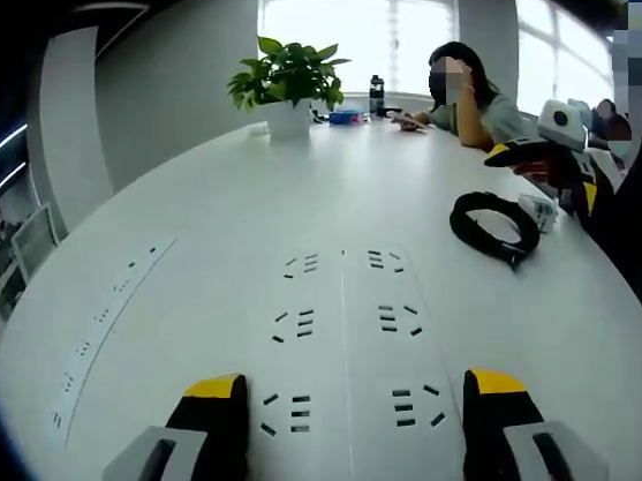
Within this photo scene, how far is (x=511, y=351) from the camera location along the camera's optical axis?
106mm

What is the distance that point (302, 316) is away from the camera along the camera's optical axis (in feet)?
0.365

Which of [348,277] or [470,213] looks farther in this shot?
[470,213]

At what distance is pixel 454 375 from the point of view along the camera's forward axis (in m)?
0.103

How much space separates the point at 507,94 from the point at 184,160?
2.519m

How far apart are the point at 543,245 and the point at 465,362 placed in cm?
19.6

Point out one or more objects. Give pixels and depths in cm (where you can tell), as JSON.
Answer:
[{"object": "white charger", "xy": [537, 208], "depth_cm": 19.1}, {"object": "white power strip", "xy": [348, 353], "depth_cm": 8.9}, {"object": "coiled black cable", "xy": [495, 219]}, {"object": "seated person", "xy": [468, 94], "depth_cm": 50.9}, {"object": "white desk", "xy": [225, 216], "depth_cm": 29.0}, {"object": "potted plant", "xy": [285, 80], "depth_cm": 58.6}]

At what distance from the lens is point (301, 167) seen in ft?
1.373

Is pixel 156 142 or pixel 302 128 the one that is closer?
pixel 302 128

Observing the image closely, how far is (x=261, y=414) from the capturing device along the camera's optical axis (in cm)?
7.4

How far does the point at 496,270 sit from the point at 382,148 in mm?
427

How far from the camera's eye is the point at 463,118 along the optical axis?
0.545 m

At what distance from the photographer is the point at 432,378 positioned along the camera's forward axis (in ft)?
0.251

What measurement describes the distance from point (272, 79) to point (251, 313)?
714mm

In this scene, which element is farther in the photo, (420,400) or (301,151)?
(301,151)

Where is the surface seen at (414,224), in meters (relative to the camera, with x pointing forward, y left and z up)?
(0.234, -0.094, 0.017)

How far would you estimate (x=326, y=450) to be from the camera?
56mm

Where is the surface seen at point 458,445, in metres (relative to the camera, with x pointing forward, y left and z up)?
(0.048, -0.042, -0.066)
